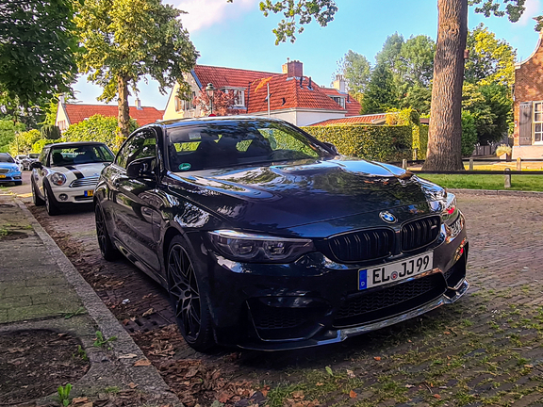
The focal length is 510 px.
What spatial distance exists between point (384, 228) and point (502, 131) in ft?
170

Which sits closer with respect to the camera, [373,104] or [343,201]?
[343,201]

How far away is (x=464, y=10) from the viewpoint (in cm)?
1592

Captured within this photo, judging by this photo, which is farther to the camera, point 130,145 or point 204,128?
point 130,145

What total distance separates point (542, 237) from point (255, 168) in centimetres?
462

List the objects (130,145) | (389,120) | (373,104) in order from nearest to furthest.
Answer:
(130,145) < (389,120) < (373,104)

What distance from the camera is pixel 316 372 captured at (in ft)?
10.3

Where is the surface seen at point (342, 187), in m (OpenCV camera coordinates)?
(0.50, -0.12, 3.55)

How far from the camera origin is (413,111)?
29298mm

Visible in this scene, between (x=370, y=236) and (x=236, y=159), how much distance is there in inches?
70.1

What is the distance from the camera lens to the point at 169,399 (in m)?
2.87

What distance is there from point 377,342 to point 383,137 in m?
24.6

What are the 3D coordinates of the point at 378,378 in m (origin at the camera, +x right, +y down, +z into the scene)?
(0.64, 1.04, 3.02)

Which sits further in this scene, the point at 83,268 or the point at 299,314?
the point at 83,268

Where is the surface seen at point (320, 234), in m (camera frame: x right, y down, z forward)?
(0.29, 0.18, 3.04)

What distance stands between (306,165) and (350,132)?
910 inches

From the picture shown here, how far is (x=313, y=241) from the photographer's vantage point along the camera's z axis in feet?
9.92

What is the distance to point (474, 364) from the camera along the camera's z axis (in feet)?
10.3

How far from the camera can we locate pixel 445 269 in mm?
3554

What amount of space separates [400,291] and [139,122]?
64278 mm

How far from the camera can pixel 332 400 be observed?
9.22ft

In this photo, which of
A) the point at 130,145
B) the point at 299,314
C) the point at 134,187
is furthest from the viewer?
the point at 130,145

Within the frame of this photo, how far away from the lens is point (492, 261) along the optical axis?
18.5 ft
